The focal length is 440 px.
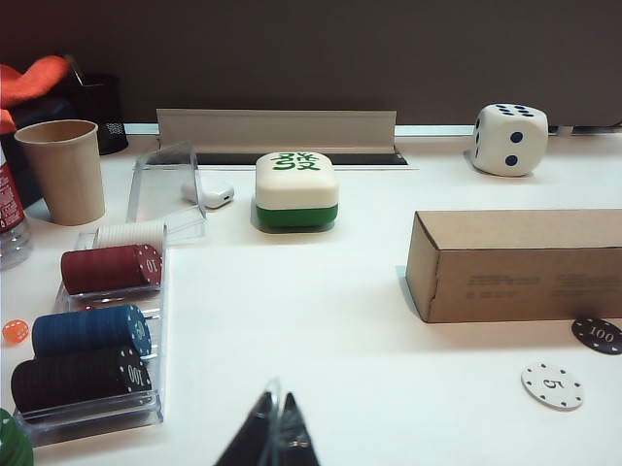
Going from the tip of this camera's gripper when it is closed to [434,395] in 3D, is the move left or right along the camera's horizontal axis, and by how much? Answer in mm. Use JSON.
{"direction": "right", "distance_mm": 84}

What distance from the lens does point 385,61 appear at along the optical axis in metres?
0.678

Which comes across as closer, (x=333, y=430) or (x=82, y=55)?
(x=333, y=430)

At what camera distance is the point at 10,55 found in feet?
2.053

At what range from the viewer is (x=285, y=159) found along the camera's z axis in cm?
47.3

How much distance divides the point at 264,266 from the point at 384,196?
206 mm

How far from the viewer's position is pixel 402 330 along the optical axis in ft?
1.101

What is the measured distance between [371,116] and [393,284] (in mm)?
377

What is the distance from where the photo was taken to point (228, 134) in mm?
683

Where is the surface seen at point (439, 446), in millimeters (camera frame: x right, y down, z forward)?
(69, 121, 253)

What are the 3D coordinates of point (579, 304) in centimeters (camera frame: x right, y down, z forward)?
(20.3, 5.5, 34.6)

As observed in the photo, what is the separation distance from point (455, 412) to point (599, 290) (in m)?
0.161

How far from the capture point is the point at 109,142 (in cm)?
64.3

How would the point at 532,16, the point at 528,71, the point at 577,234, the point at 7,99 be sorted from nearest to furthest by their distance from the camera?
the point at 577,234, the point at 7,99, the point at 532,16, the point at 528,71

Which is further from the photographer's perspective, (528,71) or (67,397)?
(528,71)

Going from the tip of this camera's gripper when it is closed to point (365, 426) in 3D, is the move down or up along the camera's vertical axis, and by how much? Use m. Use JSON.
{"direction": "down", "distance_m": 0.077}

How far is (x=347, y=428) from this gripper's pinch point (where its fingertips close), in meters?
0.186

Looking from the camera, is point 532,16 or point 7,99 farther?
point 532,16

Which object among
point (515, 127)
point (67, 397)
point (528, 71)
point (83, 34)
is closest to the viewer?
point (67, 397)

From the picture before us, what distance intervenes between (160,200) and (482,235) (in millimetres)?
362

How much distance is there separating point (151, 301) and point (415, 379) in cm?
21.0

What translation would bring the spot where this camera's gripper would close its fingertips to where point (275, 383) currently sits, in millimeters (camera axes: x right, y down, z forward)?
(-19, 60, 194)

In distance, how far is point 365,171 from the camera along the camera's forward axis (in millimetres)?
615

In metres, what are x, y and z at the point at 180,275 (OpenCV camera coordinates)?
(-0.123, 0.036, 0.391)

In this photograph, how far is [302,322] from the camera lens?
1.118ft

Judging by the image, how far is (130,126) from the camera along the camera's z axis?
69.5 cm

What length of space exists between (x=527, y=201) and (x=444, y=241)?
277 mm
